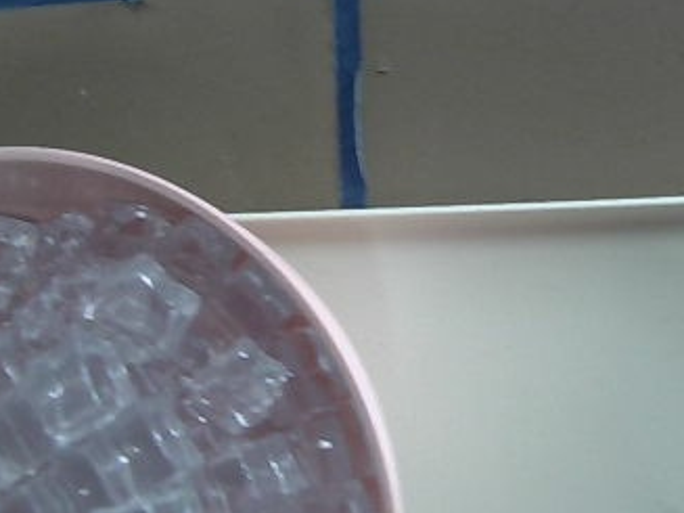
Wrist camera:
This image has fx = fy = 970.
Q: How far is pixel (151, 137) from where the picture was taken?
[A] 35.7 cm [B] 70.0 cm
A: [A]
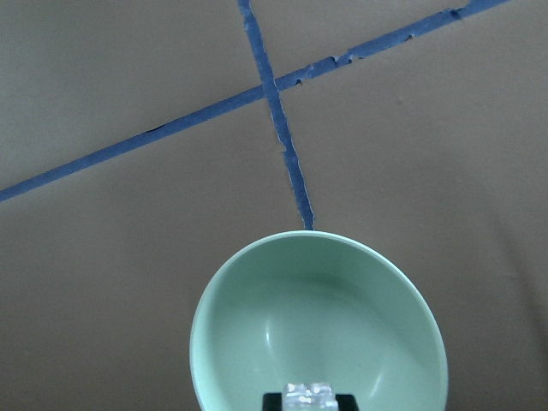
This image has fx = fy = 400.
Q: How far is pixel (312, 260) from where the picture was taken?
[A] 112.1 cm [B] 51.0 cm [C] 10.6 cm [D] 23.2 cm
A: [D]
